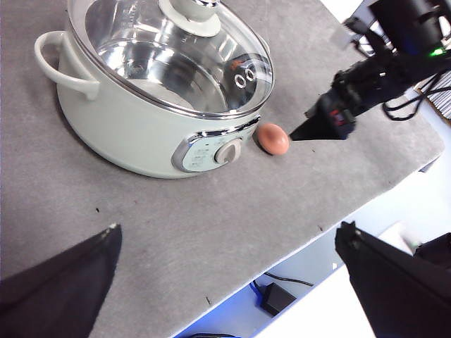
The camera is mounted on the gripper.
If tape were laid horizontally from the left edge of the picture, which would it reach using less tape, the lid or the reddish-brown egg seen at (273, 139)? the lid
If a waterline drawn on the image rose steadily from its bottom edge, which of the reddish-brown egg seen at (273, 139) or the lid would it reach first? the reddish-brown egg
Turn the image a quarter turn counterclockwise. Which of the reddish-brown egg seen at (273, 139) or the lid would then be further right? the reddish-brown egg
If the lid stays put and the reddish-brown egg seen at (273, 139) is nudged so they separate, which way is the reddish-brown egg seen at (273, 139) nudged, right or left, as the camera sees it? right
